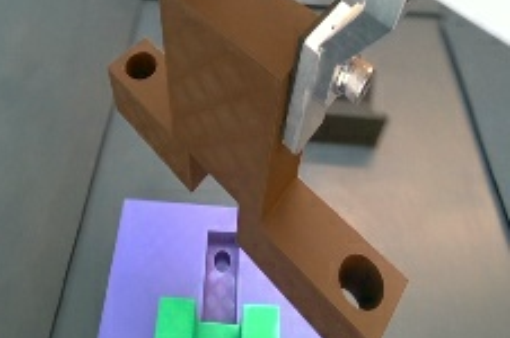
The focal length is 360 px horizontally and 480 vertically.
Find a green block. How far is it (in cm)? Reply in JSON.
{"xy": [177, 327], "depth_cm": 28.6}
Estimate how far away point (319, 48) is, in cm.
10.9
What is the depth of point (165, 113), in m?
0.213
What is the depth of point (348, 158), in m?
0.490
